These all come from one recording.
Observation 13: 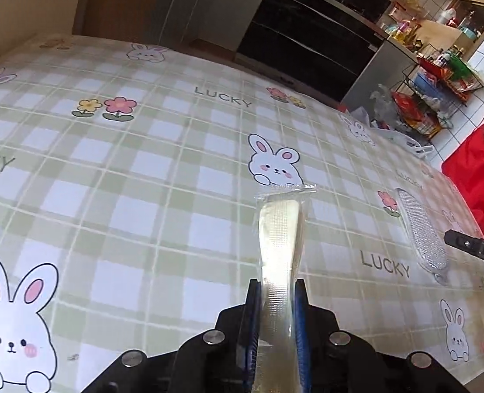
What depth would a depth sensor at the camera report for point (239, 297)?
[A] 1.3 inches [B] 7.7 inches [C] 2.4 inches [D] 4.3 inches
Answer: B
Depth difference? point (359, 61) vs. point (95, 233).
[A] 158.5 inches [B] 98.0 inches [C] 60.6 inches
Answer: C
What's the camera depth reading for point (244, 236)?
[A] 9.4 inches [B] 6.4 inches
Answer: A
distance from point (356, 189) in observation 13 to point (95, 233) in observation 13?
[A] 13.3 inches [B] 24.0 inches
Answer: A
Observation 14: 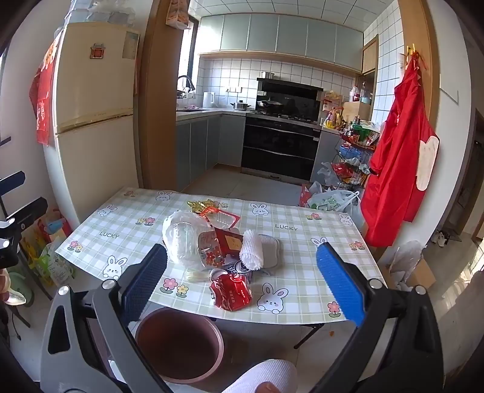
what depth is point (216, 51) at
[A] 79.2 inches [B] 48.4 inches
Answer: A
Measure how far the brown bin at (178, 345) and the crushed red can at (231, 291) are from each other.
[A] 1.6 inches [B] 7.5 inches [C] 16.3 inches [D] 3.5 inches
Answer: C
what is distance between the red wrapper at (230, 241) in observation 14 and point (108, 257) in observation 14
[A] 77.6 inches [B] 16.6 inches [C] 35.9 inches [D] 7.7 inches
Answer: B
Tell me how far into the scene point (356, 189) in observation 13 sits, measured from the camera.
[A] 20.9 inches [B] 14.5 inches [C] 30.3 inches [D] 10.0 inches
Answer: B
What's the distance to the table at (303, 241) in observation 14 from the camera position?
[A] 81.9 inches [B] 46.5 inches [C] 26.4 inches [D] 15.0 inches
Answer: C
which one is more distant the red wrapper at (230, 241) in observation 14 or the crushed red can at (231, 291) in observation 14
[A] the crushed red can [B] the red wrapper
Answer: B
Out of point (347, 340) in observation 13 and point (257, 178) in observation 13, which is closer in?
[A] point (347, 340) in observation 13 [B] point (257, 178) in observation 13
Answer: A
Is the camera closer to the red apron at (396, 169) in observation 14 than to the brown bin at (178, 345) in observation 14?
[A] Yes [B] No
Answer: B
